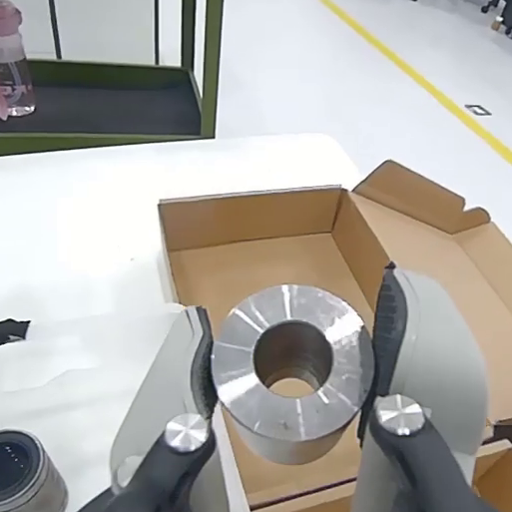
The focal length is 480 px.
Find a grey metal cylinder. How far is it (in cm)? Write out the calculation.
Pixel: (288, 330)
Edges: (240, 433), (342, 300)
Span in the image = √((342 − 240)² + (433 − 300)²) = 168 px
Actual span ≈ 4.0 cm
Depth = focal length × actual span / span in the image = 480 × 4.0 / 168 = 11.4 cm
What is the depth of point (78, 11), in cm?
170.2
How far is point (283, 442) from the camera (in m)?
0.106
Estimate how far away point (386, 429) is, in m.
0.088
